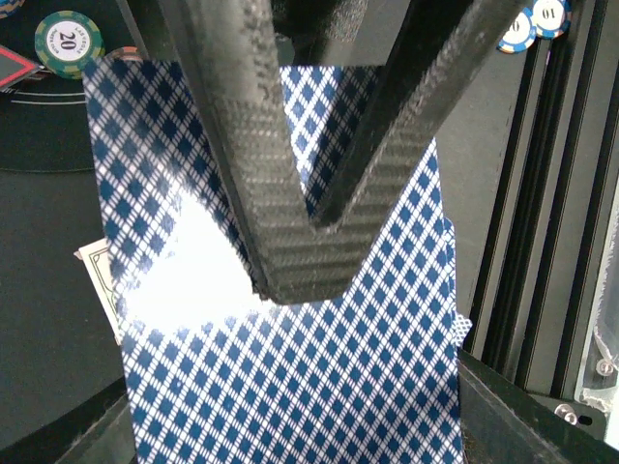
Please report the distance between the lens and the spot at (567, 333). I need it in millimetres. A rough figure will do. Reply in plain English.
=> Around 281mm.
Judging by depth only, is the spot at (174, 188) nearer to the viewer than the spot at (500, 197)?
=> yes
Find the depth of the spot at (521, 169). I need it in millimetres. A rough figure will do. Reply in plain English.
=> That's 285mm.
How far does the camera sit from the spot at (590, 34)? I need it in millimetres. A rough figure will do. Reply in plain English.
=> Close to 296mm.
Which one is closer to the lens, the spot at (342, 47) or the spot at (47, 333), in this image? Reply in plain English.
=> Should be the spot at (342, 47).
